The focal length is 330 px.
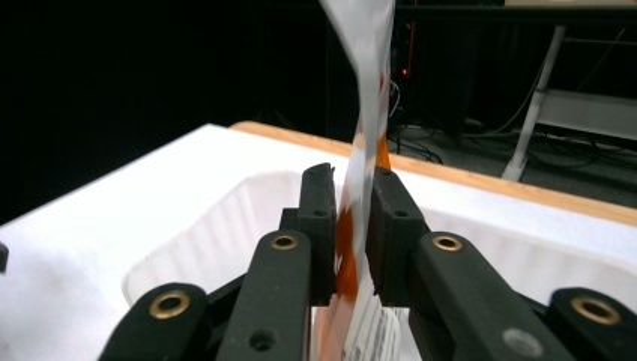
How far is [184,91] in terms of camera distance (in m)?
1.219

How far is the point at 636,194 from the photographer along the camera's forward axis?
1.310 metres

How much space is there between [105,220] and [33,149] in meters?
0.749

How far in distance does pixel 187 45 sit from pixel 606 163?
6.173 ft

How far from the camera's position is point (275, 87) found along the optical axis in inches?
60.18

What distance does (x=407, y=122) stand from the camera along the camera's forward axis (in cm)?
194.7

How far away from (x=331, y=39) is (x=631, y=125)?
47.37 inches

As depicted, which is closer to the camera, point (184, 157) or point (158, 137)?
point (184, 157)

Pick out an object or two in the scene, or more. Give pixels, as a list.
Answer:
- flat white-and-orange packet (364, 113)

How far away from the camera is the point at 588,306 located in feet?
0.189

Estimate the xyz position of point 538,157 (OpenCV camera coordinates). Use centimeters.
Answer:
(108.3, -11.8, 158.2)

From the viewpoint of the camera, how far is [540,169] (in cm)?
150.0

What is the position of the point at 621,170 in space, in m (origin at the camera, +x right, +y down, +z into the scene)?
(1.357, -0.048, 1.445)

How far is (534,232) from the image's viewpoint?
0.289m

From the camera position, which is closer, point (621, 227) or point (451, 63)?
point (621, 227)

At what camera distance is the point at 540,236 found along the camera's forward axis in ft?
0.933

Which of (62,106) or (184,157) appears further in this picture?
(62,106)

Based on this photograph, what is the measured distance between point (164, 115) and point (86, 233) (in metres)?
0.945
